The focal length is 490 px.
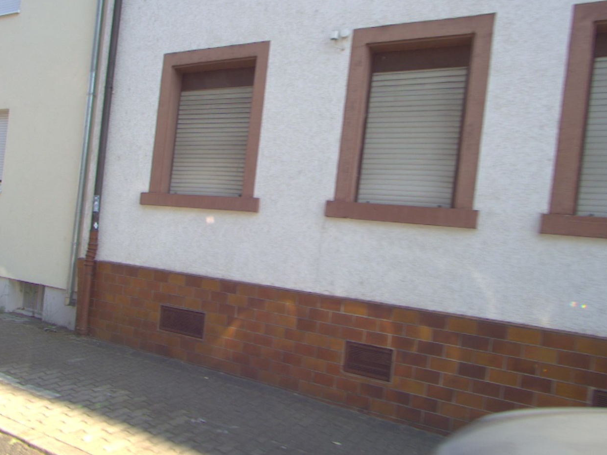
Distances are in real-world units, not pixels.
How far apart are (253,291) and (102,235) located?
8.12 ft

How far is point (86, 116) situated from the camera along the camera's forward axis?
6597mm

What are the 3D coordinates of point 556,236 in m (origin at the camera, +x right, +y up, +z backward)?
(2.09, -0.08, -4.16)

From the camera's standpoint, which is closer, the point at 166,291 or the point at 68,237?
the point at 166,291

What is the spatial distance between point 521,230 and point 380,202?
51.3 inches

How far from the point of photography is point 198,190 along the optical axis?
19.5 ft

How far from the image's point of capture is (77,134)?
6.88m

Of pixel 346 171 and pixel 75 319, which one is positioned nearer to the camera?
pixel 346 171

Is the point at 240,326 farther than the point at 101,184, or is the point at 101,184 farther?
the point at 101,184

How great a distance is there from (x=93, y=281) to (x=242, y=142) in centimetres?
267

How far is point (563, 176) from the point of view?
164 inches

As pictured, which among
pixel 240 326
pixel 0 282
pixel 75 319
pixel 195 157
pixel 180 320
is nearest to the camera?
pixel 240 326

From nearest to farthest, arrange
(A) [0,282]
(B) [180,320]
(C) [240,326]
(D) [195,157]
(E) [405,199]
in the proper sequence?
(E) [405,199] → (C) [240,326] → (B) [180,320] → (D) [195,157] → (A) [0,282]

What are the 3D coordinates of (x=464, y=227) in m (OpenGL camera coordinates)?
(1.42, 0.00, -4.41)

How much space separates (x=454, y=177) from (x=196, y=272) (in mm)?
2988

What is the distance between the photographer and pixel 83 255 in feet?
21.2

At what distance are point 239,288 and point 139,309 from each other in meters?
1.51

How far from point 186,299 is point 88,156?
2.65m

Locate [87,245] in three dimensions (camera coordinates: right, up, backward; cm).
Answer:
(-290, -23, -636)

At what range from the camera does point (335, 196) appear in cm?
497

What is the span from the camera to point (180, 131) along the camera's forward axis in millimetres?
6170

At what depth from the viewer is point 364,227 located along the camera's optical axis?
4.84 m

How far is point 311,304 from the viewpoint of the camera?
4.89 meters
